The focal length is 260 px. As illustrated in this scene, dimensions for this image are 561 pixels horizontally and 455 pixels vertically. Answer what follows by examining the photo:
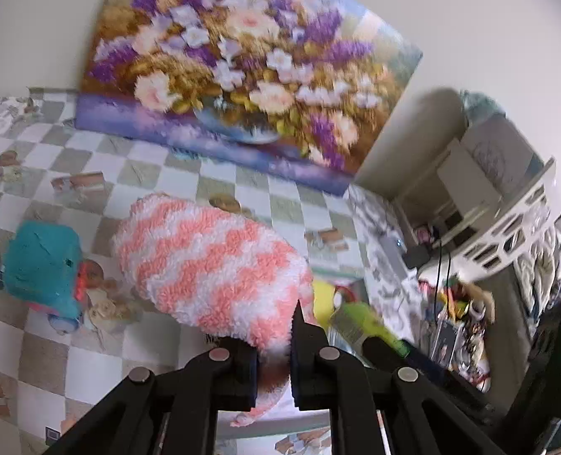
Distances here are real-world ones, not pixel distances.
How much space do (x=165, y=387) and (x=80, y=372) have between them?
23.9 centimetres

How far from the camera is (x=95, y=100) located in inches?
12.99

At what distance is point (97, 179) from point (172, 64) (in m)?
0.225

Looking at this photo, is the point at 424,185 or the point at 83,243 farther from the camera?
the point at 424,185

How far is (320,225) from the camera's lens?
49.2cm

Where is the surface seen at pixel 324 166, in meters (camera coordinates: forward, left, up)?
(0.524, -0.092, 0.129)

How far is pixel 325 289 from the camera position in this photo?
0.364 m

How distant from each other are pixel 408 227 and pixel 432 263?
0.157 m

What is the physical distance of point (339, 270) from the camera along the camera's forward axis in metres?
0.450

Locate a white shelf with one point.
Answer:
(513,220)

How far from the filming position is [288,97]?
0.422m

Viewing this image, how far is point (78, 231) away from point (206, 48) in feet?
1.126

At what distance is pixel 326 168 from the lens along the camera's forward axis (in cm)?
52.8

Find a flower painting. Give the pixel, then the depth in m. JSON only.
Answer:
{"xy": [237, 69], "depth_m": 0.372}

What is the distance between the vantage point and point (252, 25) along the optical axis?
0.326m

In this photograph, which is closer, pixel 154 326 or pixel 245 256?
pixel 245 256

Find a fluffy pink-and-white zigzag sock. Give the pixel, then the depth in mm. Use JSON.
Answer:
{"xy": [212, 270], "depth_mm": 88}

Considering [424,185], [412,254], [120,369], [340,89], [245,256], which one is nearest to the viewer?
[245,256]

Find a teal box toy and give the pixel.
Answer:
(42, 270)

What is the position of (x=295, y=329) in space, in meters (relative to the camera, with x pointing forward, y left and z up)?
(0.089, -0.006, -0.038)

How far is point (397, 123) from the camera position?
0.556 m
